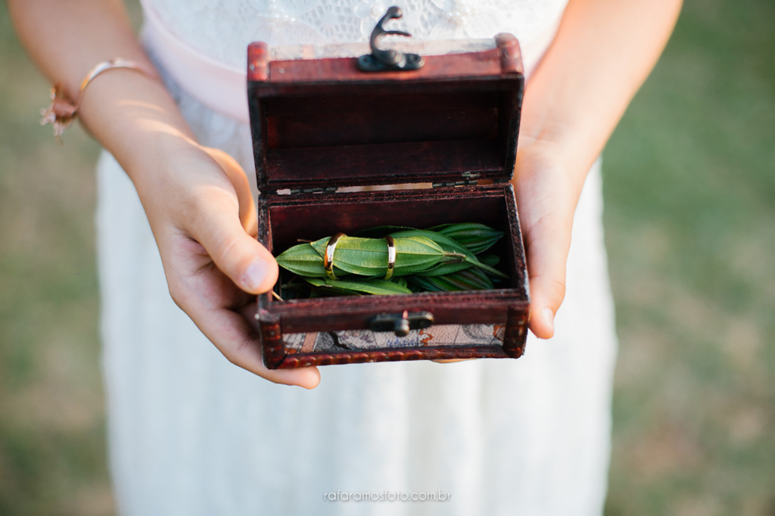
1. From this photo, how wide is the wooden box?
10.6 centimeters
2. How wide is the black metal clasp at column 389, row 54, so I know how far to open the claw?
2.4 centimeters
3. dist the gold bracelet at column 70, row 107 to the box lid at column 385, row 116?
15.7 centimeters
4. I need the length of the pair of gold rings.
3.0 centimeters
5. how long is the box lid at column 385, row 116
11.4 centimeters
